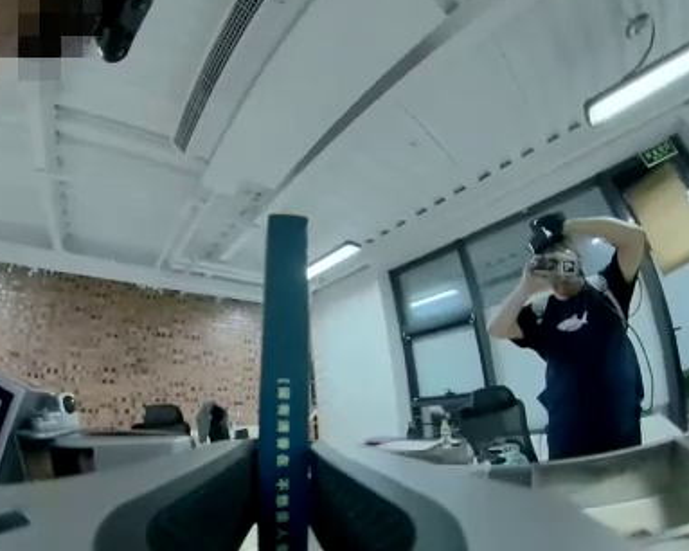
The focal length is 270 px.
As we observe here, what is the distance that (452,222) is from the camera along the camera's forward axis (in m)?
2.99

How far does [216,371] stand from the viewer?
2.98 meters

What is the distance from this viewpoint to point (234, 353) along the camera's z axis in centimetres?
323.8

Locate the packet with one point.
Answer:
(283,384)

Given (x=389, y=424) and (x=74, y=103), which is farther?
(x=389, y=424)

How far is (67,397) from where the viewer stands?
163 millimetres

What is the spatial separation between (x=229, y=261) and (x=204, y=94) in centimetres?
231.1

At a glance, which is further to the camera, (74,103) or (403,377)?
(403,377)

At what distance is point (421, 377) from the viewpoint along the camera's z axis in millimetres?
3150

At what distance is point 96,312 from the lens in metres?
2.24

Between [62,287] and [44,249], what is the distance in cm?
49.5

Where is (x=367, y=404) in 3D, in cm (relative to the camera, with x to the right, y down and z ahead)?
(32.3, 154.4, 310.9)

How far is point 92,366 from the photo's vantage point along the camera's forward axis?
2.01 m

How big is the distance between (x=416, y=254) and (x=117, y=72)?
343.1 centimetres

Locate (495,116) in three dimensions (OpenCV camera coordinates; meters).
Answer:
(1.277, -1.309, 2.047)

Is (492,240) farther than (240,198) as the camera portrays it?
Yes

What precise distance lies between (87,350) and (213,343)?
151.2cm

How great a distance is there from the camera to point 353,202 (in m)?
2.80
